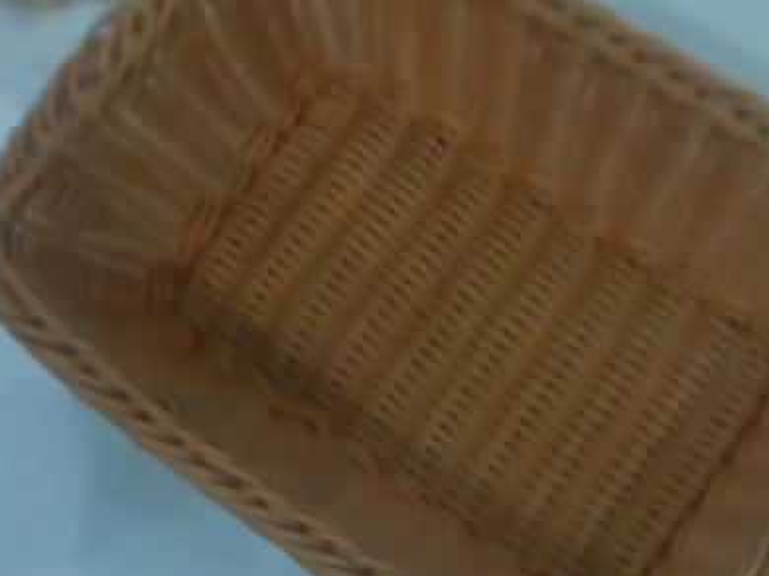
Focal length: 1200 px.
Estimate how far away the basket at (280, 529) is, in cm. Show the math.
True size ≈ 20.9 cm
Edges: (296, 556), (619, 19)
Size in the image = sqrt((619 - 296)^2 + (556 - 19)^2) = 627 px
Distance = focal length * true size / size in the image = 1200 * 20.9 / 627 = 40.0 cm
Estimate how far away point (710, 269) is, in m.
0.447
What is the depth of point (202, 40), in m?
0.440
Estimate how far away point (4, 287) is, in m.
0.399
